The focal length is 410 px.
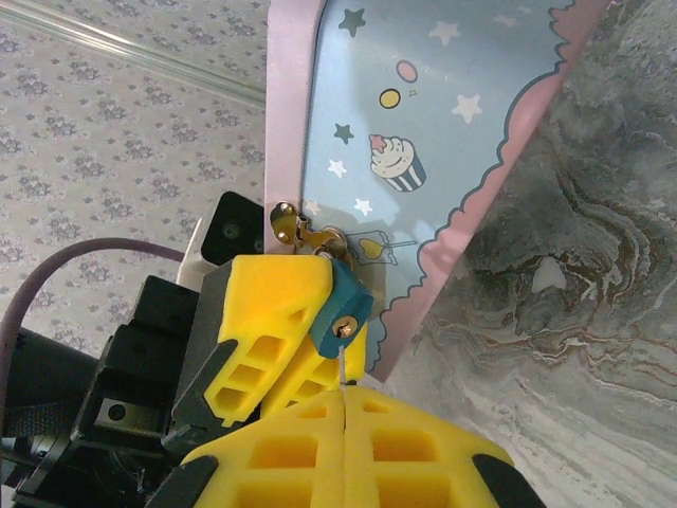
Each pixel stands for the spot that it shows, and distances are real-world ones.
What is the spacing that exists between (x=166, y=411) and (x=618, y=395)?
17.2 centimetres

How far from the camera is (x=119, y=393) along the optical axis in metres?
0.15

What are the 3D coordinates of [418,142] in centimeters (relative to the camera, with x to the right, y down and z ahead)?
(2.0, -2.8, 10.4)

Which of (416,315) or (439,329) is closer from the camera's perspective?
(416,315)

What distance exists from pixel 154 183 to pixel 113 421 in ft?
2.20

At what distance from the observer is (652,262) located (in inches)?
6.07

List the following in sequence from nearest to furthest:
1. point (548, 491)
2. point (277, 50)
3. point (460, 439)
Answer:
point (460, 439) < point (277, 50) < point (548, 491)

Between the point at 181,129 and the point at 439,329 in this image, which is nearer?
the point at 439,329

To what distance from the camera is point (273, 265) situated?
0.454ft

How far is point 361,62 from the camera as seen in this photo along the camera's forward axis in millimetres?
97

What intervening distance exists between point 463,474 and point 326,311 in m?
0.07

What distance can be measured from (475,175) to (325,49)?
0.05 m

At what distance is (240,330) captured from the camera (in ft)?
0.42

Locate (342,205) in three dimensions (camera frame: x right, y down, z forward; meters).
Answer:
(0.001, -0.016, 0.134)

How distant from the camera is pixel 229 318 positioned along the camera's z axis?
0.13 meters

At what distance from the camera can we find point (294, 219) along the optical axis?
0.475ft

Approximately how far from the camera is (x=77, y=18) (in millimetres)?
732
